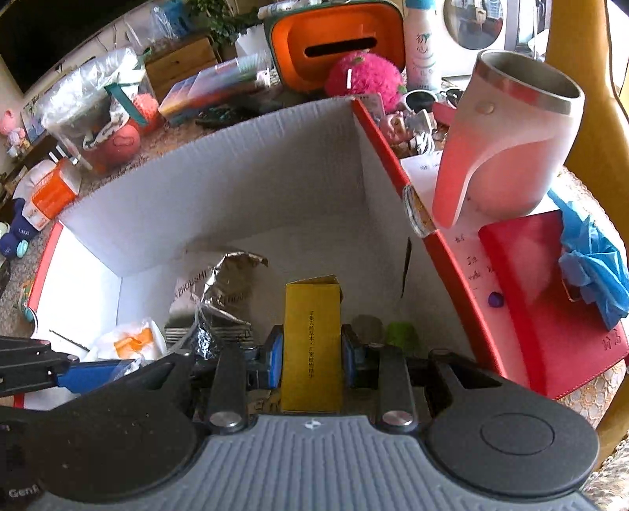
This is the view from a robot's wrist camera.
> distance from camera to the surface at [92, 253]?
24.0cm
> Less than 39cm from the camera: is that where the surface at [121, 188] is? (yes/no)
Yes
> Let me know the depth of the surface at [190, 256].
22.0cm
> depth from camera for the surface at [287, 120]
18.5cm
